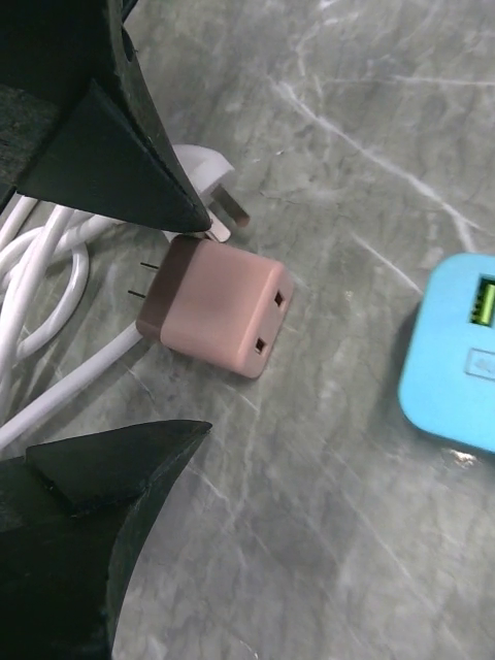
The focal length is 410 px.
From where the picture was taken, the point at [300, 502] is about 137mm away.
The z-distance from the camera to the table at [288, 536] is 136mm.
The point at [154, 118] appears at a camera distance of 94mm.
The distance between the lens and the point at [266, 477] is 143mm.
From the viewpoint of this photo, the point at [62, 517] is 67mm away.
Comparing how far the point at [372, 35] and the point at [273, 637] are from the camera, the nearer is the point at [273, 637].
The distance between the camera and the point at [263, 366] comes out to 152mm.
